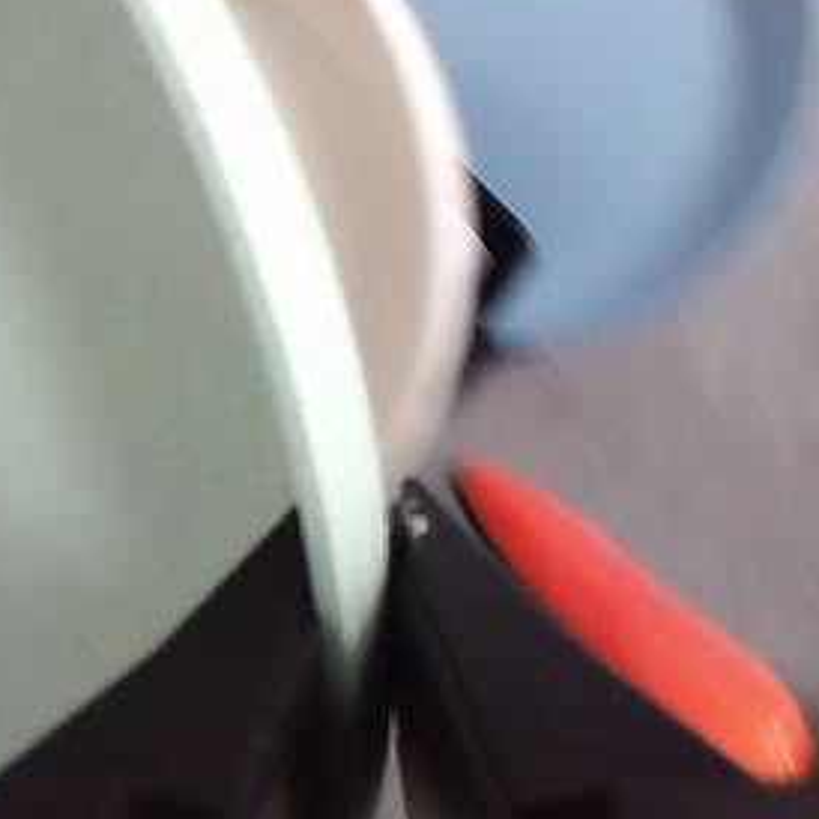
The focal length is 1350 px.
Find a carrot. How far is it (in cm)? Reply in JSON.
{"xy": [632, 623], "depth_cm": 43.8}
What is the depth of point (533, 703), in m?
0.088
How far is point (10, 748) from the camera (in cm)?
18.0
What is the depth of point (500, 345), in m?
0.505
